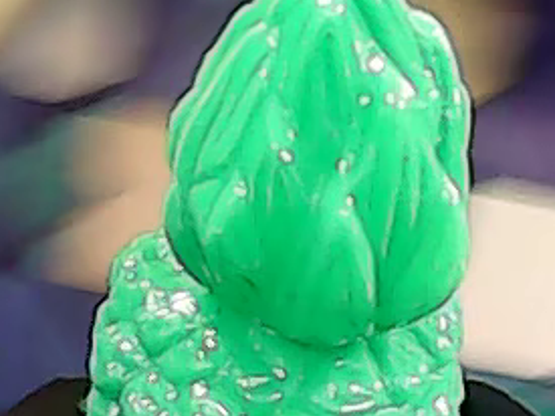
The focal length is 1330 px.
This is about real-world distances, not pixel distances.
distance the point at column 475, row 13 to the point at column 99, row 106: 9.8 centimeters
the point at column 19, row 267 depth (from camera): 35.4 centimeters
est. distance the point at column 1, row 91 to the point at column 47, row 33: 2.0 centimeters
